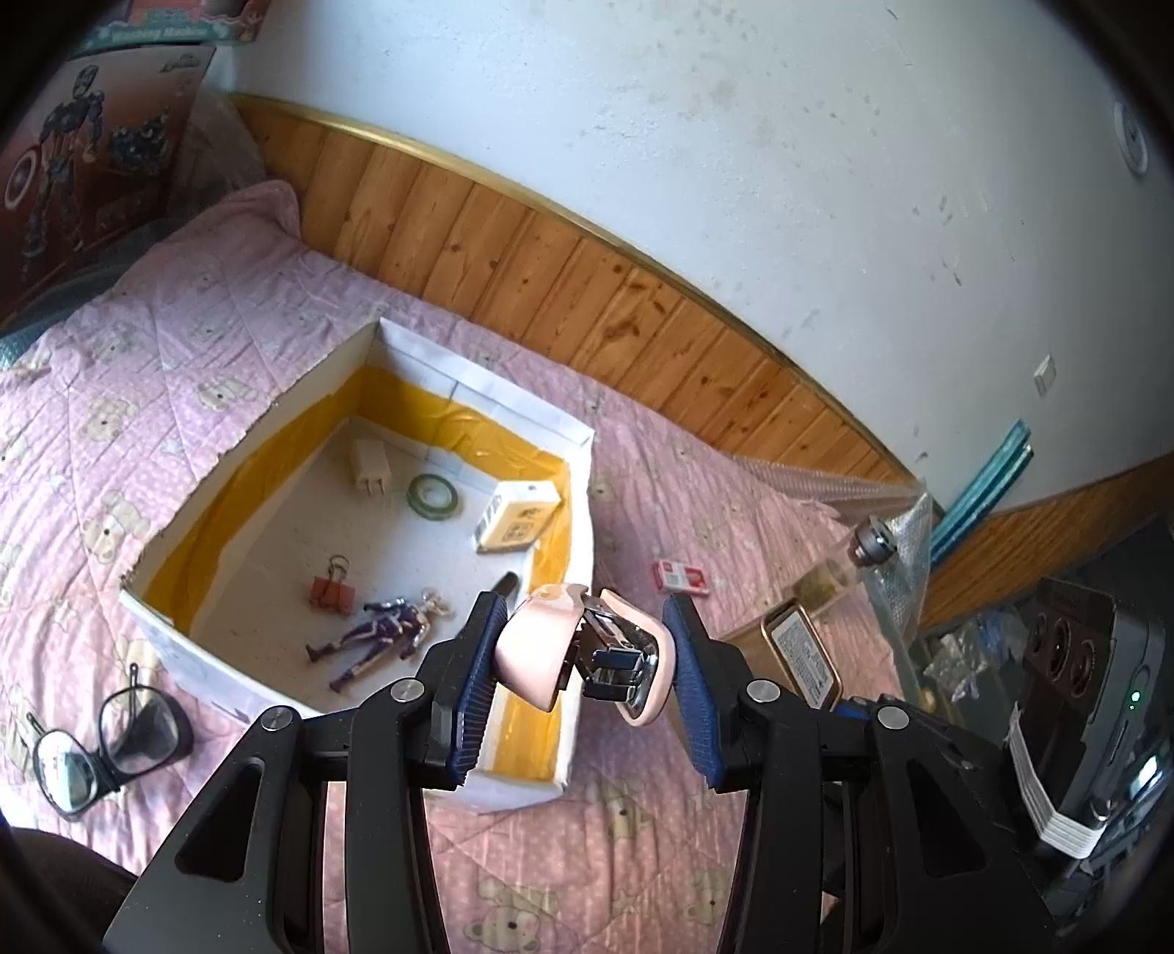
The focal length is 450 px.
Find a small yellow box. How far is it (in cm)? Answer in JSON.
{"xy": [518, 518], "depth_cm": 37.4}
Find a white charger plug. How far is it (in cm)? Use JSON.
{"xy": [371, 463], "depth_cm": 36.7}
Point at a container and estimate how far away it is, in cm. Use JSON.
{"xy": [221, 470], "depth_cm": 18.6}
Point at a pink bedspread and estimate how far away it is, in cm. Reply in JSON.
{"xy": [661, 867], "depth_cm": 26.0}
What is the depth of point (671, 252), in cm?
61.9
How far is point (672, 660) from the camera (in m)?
0.10
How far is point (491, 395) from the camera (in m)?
0.38
